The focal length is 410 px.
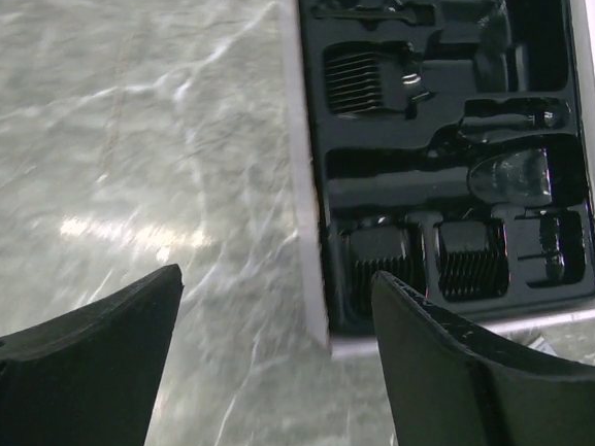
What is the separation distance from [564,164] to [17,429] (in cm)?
33.2

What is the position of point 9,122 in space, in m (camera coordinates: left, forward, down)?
(0.193, 0.265, -0.068)

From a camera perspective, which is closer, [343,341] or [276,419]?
[343,341]

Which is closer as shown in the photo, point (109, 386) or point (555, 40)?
point (109, 386)

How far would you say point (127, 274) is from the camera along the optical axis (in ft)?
0.89

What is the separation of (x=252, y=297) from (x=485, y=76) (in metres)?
0.23

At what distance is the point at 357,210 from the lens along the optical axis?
0.25 metres

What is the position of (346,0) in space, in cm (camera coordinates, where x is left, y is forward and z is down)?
(-3.2, 26.0, -14.3)

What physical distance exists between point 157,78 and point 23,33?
0.09 metres

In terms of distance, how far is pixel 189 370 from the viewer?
0.27 meters

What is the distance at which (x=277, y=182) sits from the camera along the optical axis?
0.30 m

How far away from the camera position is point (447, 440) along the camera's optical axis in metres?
0.08

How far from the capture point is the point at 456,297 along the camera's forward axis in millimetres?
260

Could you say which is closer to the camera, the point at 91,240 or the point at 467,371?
the point at 467,371

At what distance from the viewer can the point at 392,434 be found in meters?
0.30

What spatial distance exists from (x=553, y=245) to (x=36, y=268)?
35.1 centimetres

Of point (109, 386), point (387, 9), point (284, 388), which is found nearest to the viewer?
point (109, 386)

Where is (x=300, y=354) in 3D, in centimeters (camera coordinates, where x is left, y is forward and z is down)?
(-0.2, 28.9, 9.5)

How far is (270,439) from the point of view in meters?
0.28

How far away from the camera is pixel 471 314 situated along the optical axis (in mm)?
256

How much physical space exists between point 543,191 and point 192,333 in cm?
26.5

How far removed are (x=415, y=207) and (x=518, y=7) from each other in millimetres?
178

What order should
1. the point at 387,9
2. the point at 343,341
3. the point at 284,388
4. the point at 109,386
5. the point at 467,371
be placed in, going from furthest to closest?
the point at 284,388 → the point at 387,9 → the point at 343,341 → the point at 109,386 → the point at 467,371
